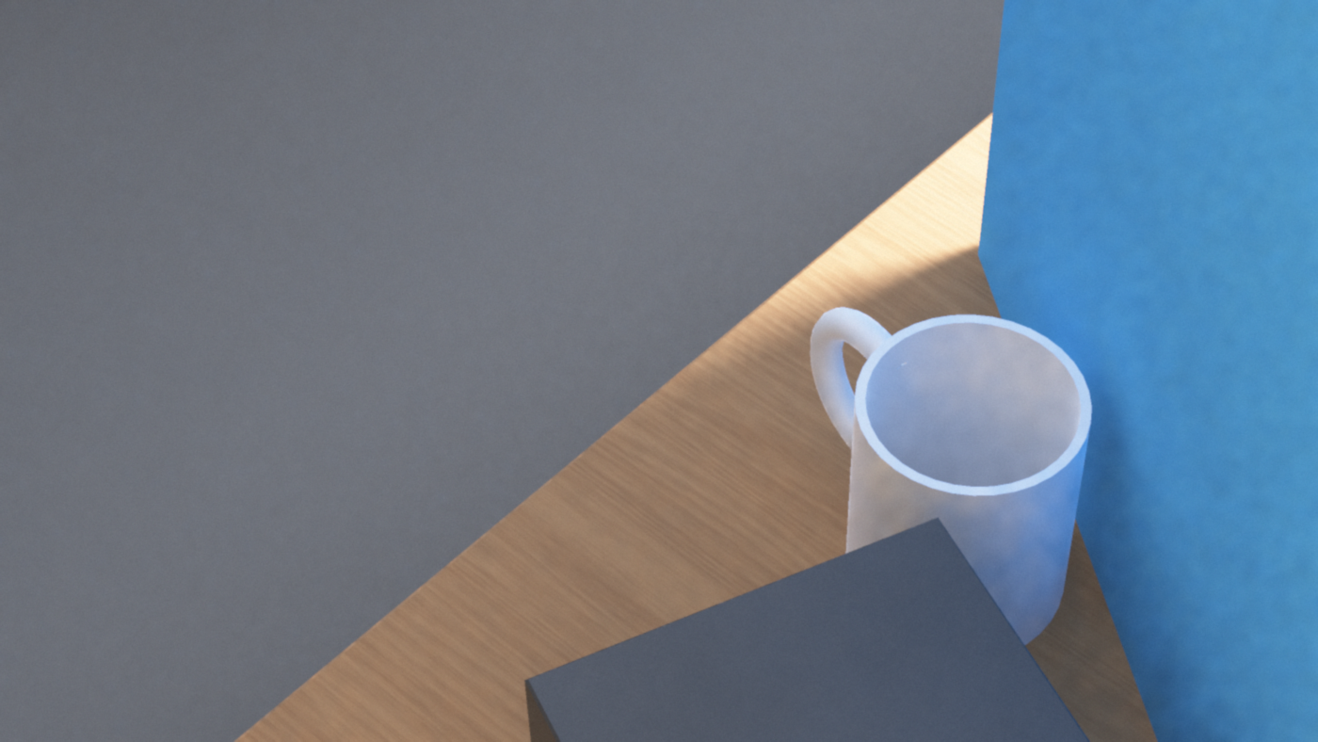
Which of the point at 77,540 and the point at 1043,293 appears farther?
the point at 77,540

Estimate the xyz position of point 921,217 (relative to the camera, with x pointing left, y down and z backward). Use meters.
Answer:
(-0.089, -0.052, -0.903)

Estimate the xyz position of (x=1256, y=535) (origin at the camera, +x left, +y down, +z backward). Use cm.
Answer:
(-14.6, 4.0, -64.7)

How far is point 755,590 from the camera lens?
0.691 m

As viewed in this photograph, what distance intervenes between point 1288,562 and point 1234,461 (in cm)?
3.7

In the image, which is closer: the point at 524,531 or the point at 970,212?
the point at 524,531

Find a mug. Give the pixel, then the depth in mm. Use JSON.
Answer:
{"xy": [963, 433], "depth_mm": 802}

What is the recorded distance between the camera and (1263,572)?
0.646 m

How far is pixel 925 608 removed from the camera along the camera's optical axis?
686mm

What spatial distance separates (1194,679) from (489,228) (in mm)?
1100

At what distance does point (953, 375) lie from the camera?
0.781m

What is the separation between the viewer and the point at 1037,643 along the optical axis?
2.583ft

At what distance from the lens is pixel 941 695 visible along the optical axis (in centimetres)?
66.9

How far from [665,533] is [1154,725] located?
0.524ft

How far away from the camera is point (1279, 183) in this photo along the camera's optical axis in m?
0.593

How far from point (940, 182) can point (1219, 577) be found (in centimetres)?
26.4

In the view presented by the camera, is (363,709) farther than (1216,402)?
Yes

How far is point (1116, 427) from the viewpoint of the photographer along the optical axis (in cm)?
75.6
